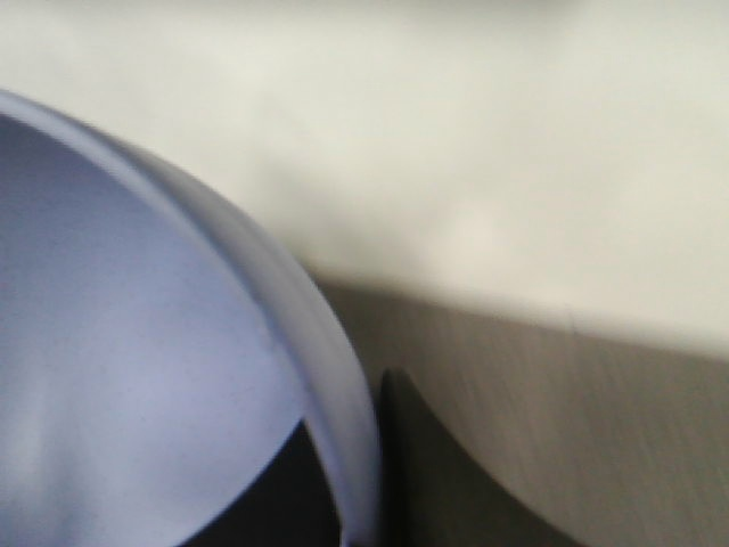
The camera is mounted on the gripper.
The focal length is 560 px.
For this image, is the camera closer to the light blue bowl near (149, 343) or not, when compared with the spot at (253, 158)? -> Yes
